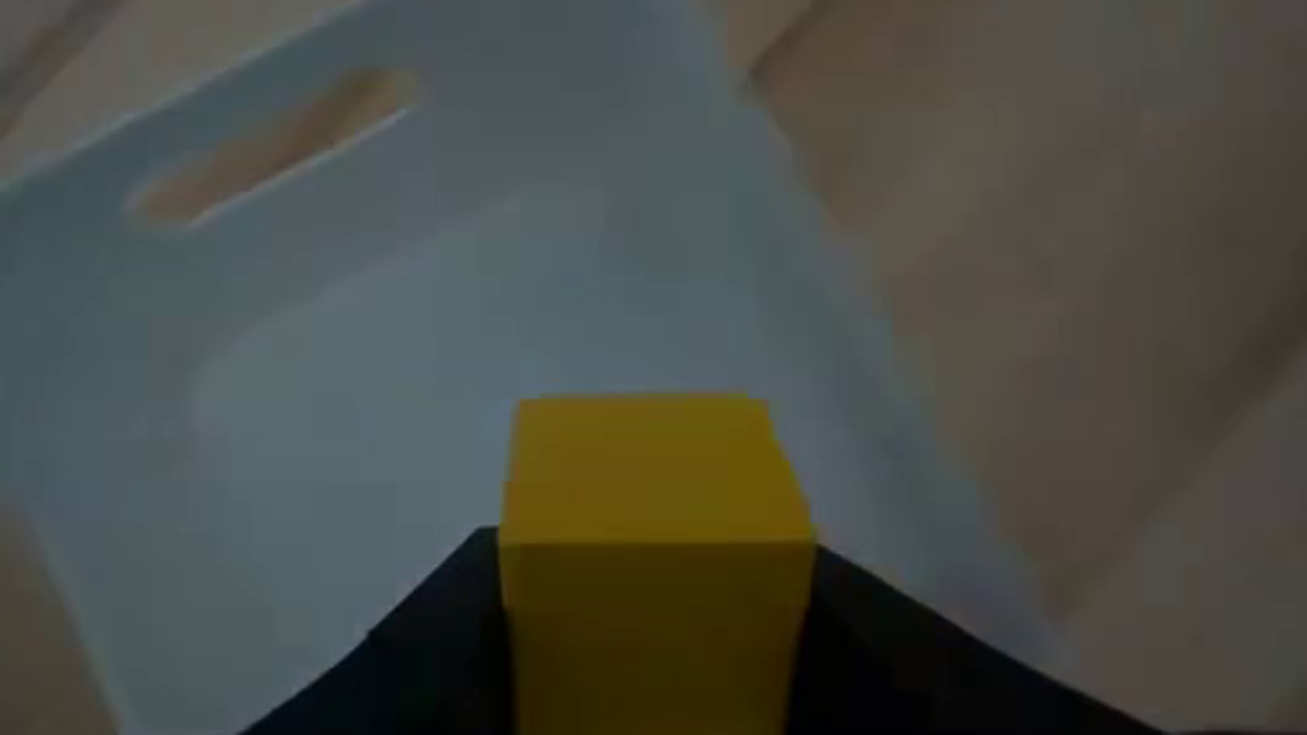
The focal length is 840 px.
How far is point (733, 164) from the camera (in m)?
0.20
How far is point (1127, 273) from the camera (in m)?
0.20
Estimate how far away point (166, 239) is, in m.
0.21
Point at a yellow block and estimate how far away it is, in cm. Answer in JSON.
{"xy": [656, 534], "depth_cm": 7.8}
